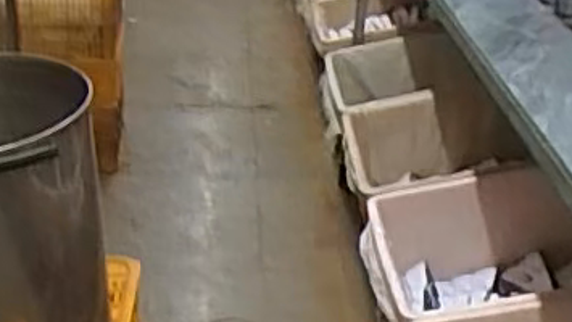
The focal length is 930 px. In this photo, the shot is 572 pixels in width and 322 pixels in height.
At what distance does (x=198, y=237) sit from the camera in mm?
2970

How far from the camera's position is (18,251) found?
4.986 ft

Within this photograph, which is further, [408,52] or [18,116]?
[408,52]

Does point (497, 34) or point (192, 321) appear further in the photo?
point (192, 321)

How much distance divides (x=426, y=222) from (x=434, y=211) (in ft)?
0.115

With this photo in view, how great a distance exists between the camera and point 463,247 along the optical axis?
213.4cm

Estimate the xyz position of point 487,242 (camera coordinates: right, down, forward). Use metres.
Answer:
(0.451, 0.184, 2.115)

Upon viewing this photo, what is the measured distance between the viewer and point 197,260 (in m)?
2.840

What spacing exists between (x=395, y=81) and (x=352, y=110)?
0.370 meters

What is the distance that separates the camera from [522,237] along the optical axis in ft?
6.806

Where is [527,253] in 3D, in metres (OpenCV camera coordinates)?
(0.536, 0.207, 2.100)

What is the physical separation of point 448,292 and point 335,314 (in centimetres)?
51.7

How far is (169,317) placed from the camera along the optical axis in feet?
8.144

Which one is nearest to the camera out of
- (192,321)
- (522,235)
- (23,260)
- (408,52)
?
(23,260)

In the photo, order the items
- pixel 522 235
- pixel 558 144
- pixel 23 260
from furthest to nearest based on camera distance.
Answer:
pixel 522 235 > pixel 23 260 > pixel 558 144

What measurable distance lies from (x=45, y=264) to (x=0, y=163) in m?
0.299

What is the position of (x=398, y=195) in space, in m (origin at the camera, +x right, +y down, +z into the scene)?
(0.251, 0.078, 2.091)

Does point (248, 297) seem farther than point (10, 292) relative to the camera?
Yes

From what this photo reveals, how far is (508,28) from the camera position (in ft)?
5.434

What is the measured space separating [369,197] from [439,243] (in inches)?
7.77

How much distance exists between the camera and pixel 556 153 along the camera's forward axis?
3.960ft

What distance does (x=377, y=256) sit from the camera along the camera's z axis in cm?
189.4

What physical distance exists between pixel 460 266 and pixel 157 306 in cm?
86.7
